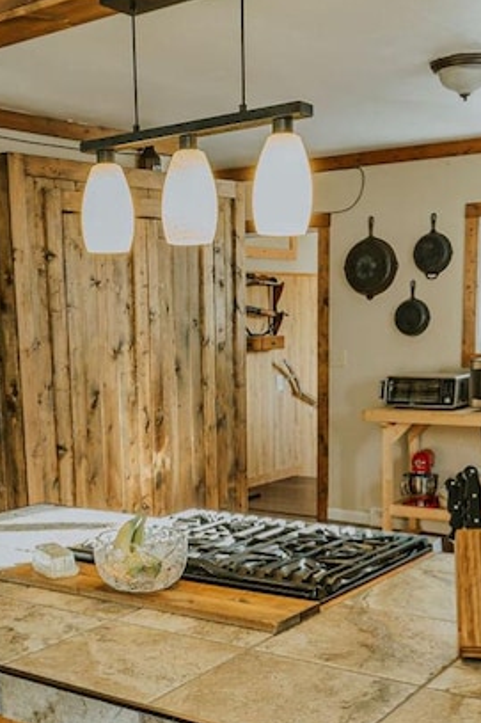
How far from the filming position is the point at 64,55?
13.6 feet

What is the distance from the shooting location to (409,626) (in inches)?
79.4

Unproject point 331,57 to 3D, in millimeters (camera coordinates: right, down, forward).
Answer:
(380, -1279, 4450)

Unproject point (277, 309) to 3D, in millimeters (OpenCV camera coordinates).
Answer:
(326, -436, 8987)

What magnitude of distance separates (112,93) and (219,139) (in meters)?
1.68

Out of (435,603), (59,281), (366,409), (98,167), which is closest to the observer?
(435,603)

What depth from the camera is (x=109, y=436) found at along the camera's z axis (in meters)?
5.01

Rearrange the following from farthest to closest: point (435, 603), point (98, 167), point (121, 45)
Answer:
point (121, 45) → point (98, 167) → point (435, 603)

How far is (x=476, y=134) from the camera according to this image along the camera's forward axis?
6567 mm

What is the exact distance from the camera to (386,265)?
702 cm

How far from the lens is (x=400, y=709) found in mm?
1580

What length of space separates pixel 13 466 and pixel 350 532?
2400mm

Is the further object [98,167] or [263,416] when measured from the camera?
[263,416]

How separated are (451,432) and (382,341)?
82 centimetres

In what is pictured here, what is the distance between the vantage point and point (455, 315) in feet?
22.4

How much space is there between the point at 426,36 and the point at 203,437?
7.92 feet

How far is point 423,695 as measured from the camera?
1641 millimetres

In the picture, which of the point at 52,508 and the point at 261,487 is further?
the point at 261,487

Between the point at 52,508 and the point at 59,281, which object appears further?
the point at 59,281

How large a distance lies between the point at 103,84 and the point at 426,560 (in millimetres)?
3022

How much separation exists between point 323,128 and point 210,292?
4.44 ft

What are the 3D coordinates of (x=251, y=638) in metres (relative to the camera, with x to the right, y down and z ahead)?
(0.02, 0.56, 1.93)

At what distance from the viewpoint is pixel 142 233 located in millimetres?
5142
